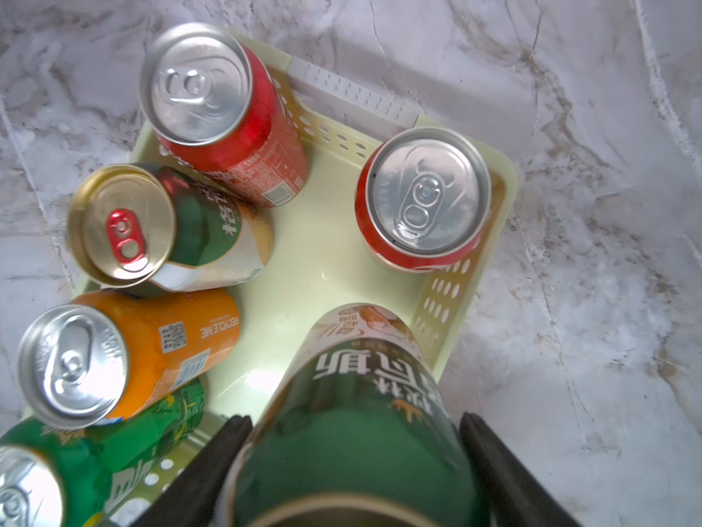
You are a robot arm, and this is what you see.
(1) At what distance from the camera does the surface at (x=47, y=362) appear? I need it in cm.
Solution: Close to 14.2 centimeters.
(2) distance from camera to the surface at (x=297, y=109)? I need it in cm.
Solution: Looks like 20.2 centimeters.
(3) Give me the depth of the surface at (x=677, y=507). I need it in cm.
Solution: About 22.6 centimeters from the camera.
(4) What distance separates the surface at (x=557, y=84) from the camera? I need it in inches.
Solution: It's 9.2 inches away.
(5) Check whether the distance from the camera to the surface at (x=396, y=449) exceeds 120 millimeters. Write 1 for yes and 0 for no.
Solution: 0
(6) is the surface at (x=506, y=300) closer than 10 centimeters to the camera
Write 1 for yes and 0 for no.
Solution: 0
